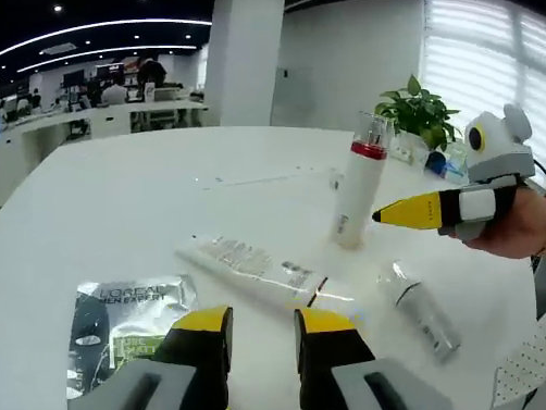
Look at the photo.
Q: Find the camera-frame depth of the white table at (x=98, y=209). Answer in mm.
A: 275 mm
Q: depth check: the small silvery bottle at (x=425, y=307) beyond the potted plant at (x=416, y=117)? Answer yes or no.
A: no
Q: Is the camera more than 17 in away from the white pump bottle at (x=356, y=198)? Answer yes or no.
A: no
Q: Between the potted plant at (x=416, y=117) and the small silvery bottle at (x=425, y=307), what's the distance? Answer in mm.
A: 877 mm
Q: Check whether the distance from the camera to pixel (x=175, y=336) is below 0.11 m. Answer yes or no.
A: yes
